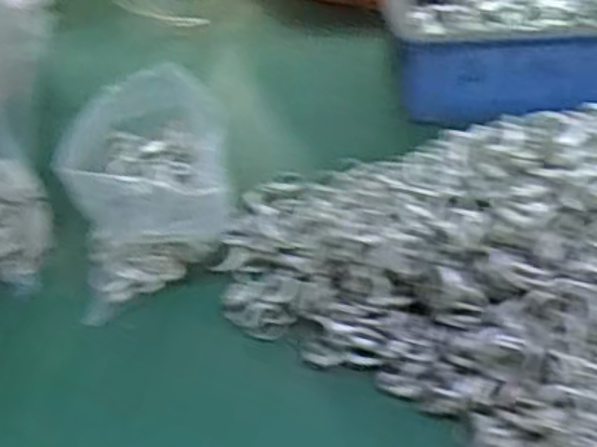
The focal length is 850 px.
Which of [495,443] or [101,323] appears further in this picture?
[101,323]

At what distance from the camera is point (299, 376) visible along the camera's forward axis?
16.94 inches

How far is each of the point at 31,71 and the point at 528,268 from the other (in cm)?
29.9

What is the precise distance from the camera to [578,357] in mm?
375

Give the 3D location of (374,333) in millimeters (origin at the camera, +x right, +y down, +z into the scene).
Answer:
(38, 55, 427)

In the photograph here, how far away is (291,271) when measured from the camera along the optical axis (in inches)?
18.09

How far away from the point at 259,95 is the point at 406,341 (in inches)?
12.79

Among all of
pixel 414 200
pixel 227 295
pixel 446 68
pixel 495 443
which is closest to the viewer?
pixel 495 443

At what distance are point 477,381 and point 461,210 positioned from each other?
0.08 meters

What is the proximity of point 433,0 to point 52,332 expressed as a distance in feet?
1.28

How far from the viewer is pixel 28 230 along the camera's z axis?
0.49 m

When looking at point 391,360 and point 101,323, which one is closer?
point 391,360

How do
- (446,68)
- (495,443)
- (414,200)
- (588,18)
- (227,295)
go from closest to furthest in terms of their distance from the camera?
(495,443)
(414,200)
(227,295)
(446,68)
(588,18)

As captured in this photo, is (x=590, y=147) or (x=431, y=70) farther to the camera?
(x=431, y=70)

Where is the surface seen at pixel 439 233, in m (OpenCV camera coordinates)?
(0.067, 0.005, 0.404)

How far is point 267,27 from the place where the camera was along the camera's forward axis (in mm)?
727

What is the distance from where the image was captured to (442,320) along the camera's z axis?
16.46 inches

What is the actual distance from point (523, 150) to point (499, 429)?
0.14m

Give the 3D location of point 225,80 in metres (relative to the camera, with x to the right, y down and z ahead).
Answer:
(-0.058, -0.115, 0.681)

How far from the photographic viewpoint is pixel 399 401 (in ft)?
1.34

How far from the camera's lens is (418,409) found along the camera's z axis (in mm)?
403

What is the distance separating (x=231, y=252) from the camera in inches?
19.21

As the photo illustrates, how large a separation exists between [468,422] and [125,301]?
0.20 metres
